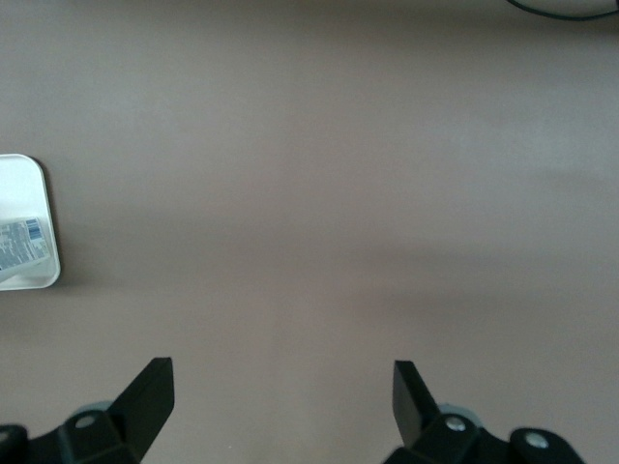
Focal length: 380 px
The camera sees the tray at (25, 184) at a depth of 60.0 centimeters.
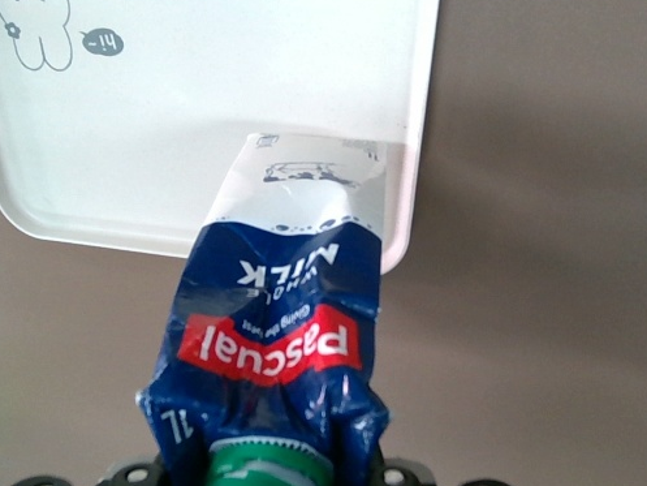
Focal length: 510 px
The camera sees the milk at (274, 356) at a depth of 13.5 centimeters.
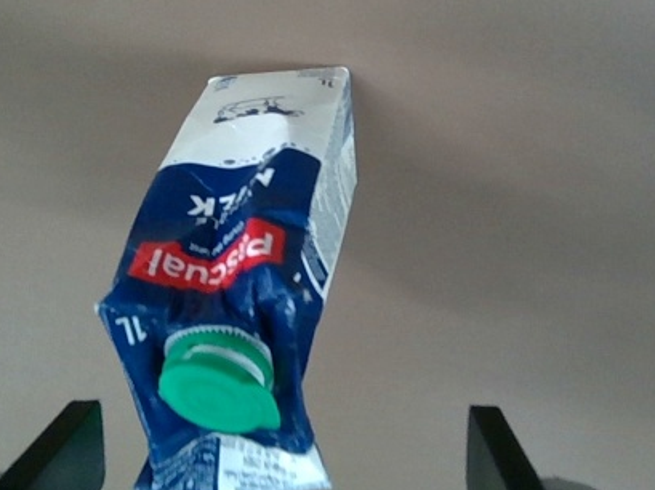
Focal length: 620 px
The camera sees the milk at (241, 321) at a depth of 17.1 centimeters.
